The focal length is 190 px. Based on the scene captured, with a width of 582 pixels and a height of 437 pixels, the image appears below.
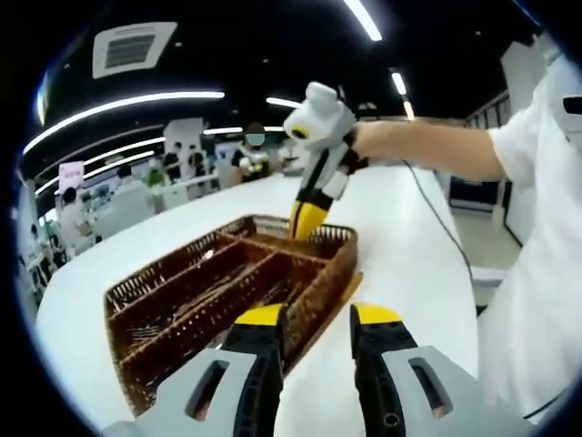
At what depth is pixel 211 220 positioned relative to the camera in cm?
54.8

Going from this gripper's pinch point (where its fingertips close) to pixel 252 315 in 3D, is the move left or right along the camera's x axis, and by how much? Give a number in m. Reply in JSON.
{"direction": "left", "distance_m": 0.028}

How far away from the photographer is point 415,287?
22.1cm

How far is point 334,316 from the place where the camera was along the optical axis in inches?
7.71

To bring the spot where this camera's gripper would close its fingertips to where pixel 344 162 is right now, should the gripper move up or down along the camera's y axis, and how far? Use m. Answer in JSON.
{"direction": "up", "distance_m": 0.123}

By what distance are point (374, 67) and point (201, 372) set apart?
4.008 metres

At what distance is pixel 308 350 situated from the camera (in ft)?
0.510

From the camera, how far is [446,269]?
0.240 metres

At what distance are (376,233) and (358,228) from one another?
45mm

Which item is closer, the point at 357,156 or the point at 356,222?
the point at 357,156

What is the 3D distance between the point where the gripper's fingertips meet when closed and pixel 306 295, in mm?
43

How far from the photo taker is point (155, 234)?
18.78 inches

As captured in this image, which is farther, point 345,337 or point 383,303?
point 383,303

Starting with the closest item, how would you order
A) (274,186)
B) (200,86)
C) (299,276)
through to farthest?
1. (299,276)
2. (274,186)
3. (200,86)

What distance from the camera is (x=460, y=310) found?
0.162 metres

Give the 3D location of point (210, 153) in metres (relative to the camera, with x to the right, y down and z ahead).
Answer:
(-2.051, -1.461, 3.403)

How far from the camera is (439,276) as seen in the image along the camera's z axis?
230mm

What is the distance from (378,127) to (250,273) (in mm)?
241

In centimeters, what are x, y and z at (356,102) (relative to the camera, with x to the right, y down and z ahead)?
(102.7, -265.8, 351.4)

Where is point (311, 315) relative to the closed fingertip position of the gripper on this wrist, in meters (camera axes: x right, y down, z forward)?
(0.004, 0.039, 0.050)

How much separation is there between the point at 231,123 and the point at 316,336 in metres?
4.388

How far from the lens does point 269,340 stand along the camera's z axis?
0.239 feet

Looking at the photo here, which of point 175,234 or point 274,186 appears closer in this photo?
point 175,234

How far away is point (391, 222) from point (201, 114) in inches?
170.75

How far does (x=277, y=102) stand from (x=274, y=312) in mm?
4343

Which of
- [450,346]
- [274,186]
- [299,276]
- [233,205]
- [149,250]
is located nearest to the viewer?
[450,346]

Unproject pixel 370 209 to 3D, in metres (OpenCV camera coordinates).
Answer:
(0.172, -0.041, 0.528)
